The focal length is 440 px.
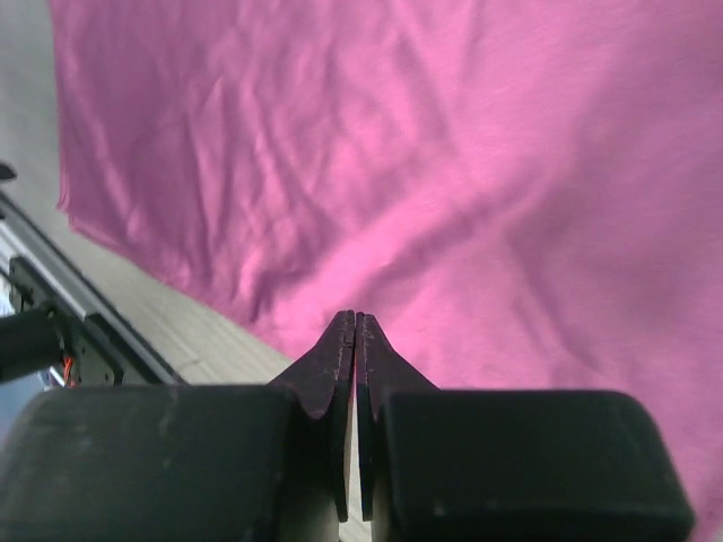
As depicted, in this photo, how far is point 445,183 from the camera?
0.655 ft

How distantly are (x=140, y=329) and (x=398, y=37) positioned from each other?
0.311 m

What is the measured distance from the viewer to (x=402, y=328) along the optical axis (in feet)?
0.753

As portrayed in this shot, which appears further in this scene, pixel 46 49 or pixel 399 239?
pixel 46 49

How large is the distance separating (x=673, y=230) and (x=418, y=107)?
11.3 centimetres

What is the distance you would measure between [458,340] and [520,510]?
189 millimetres

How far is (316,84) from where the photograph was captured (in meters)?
0.226

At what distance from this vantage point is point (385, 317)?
234mm

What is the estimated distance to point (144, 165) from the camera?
1.048 feet

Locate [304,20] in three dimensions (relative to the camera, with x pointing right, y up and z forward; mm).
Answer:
(-30, 126, 222)

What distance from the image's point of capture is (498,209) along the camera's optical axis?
0.189 m

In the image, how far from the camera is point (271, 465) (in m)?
0.034

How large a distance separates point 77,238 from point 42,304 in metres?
0.101

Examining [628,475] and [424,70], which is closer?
[628,475]

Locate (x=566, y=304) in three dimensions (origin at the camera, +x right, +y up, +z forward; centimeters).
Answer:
(8.5, -1.4, 18.3)

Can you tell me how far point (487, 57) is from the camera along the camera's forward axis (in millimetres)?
178

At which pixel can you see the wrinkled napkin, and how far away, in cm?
[373, 157], 21.7 cm

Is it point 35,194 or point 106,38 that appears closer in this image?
point 106,38
